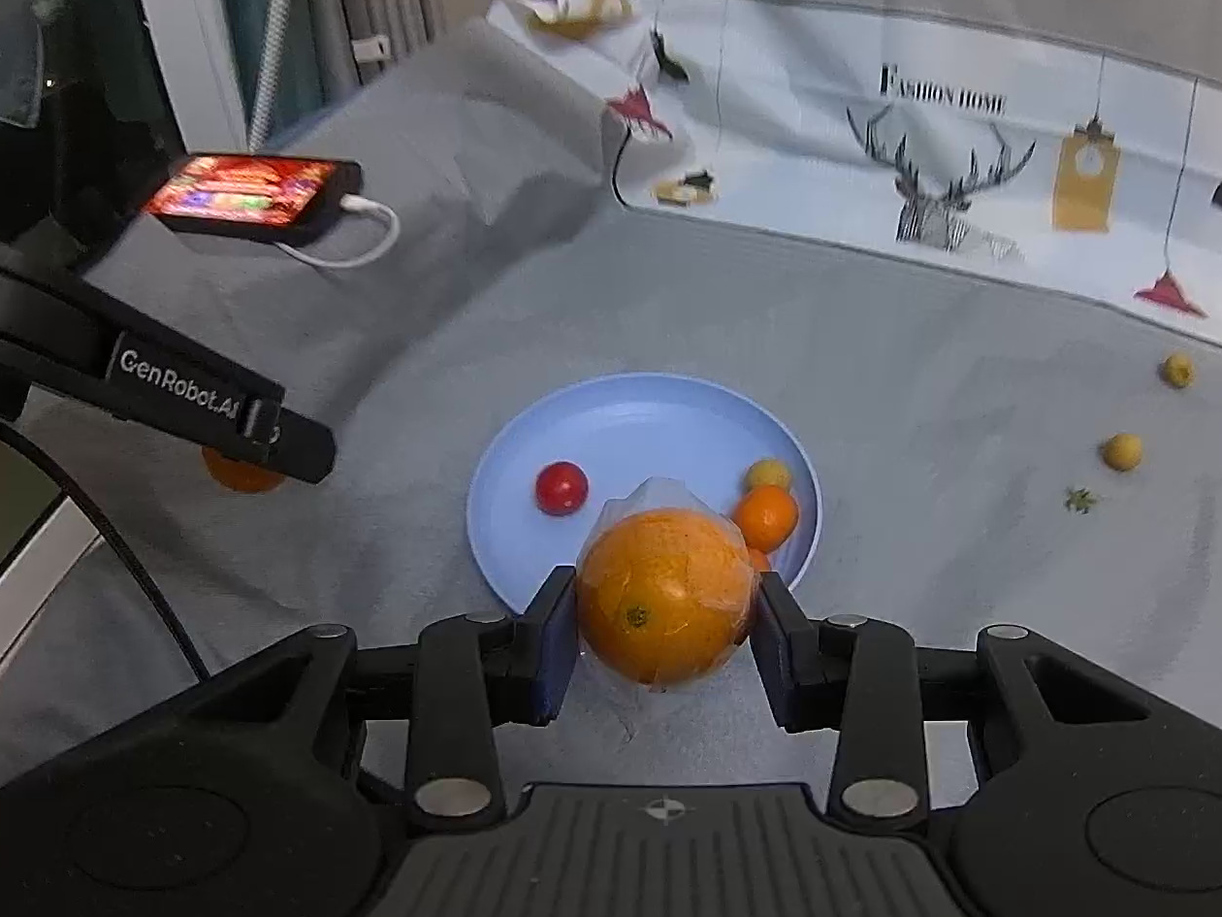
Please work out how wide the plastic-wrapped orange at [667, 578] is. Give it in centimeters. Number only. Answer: 3
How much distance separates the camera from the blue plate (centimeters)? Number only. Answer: 46
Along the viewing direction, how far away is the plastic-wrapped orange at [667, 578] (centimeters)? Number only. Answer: 12
